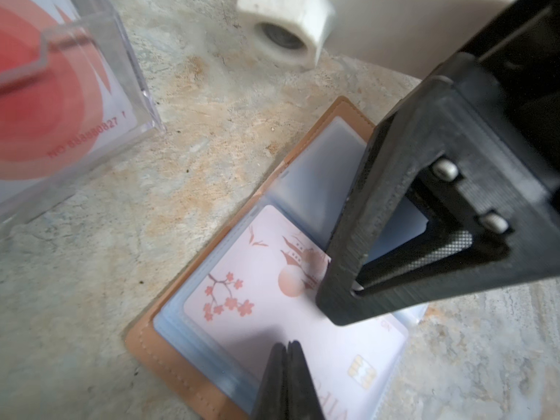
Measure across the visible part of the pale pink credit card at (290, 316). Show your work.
Actual size: about 8.9 cm
Edge pixels: (223, 255), (379, 397)
Size in the image = sqrt((379 - 223)^2 + (397 - 255)^2) = 211 px
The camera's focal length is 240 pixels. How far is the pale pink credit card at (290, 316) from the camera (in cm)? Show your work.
Depth = focal length * actual size / size in the image = 240 * 8.9 / 211 = 10.1 cm
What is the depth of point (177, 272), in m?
0.10
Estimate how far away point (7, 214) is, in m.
0.09
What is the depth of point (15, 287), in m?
0.08
